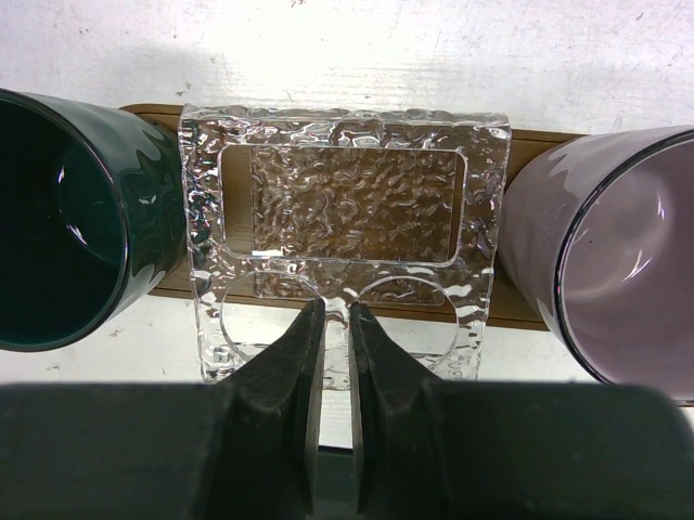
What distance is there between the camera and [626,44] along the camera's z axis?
0.698 feet

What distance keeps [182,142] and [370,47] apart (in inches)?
5.22

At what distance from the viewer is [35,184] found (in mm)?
196

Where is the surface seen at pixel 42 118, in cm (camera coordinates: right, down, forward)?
(-11.7, -5.4, 16.3)

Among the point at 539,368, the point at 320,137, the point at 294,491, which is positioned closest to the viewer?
the point at 294,491

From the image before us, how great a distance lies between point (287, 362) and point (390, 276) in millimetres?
60

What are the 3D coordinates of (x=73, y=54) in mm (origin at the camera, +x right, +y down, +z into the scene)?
(-148, -111, 230)

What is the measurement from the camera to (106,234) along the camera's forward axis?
8.66 inches

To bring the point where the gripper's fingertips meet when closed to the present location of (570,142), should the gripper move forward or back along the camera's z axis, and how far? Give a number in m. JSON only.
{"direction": "forward", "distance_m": 0.039}

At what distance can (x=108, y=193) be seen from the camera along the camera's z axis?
216 millimetres

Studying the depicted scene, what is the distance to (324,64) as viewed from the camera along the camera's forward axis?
0.734 ft

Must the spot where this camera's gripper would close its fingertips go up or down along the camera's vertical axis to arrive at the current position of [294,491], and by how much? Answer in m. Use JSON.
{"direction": "down", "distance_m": 0.018}

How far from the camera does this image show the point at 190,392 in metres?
0.03

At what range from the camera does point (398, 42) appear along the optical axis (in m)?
0.22

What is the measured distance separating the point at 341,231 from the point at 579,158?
0.293 feet

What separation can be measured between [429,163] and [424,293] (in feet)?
0.14

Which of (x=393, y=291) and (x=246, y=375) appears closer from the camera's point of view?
(x=246, y=375)

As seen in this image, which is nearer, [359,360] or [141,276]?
[359,360]

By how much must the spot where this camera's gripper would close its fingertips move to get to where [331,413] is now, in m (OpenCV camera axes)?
(-0.006, 0.082, 0.128)

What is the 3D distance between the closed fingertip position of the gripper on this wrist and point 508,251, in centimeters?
8.7

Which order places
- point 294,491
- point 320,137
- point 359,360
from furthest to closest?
point 320,137 > point 359,360 > point 294,491

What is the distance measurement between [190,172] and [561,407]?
12.6 cm

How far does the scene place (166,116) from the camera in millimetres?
209

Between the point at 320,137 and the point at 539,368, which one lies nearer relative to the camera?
the point at 320,137

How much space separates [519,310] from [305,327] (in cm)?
15.0

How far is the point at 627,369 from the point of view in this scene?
0.489 ft

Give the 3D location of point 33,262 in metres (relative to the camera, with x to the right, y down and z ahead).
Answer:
(-0.137, 0.002, 0.186)
